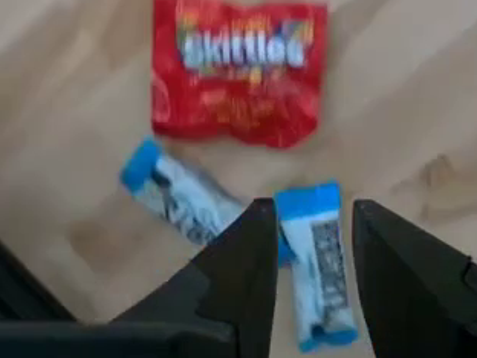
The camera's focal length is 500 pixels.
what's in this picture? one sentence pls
A black gripper is reaching down over a light wood-look surface with a red candy packet and two small blue-and-white wrapped items on it.
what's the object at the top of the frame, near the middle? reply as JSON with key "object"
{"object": "red Skittles packet"}
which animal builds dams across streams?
the beaver
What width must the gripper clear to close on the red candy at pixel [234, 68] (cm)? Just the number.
8.2
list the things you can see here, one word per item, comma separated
packet, bars, gripper, table
